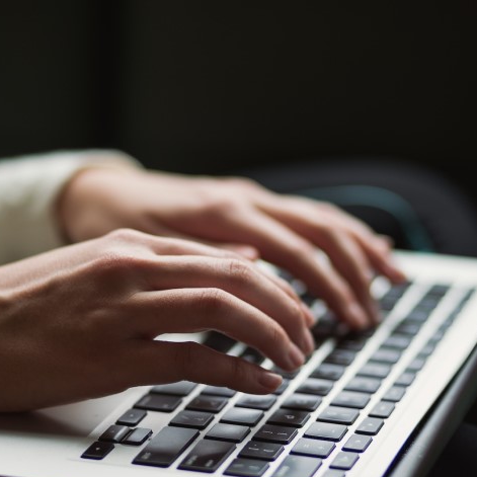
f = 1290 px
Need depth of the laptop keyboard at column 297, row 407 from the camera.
Close to 632 mm.
